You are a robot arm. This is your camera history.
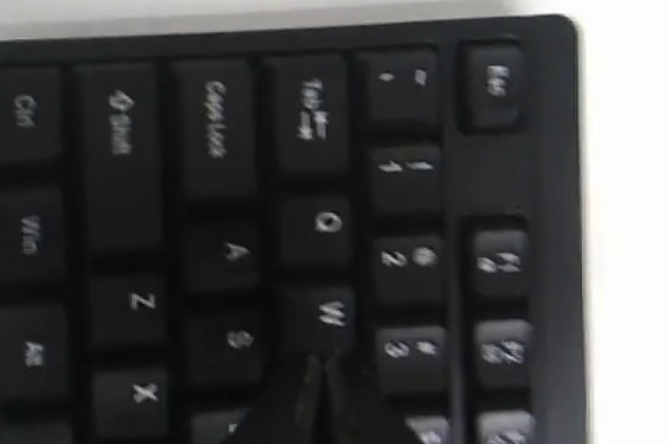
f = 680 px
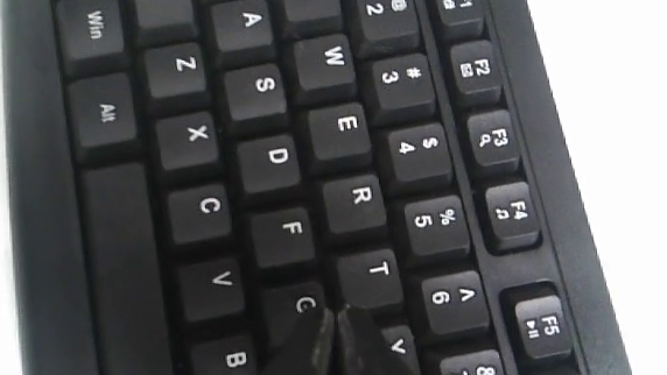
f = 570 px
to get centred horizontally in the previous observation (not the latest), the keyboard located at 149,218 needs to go right.
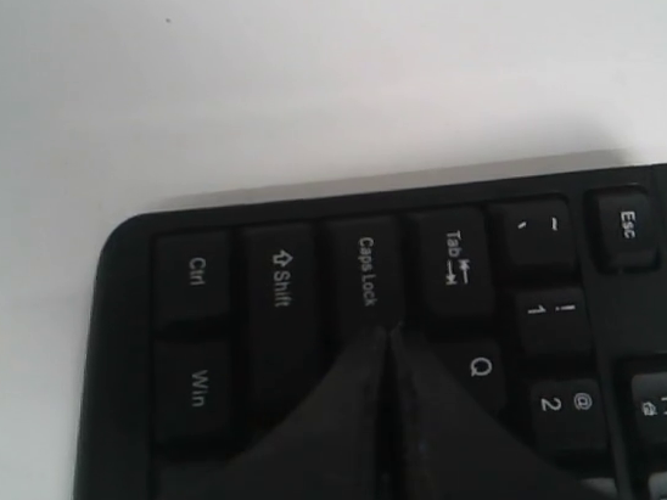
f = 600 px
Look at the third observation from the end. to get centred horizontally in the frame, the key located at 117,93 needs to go right.
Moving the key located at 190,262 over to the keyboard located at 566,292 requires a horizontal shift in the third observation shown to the right.
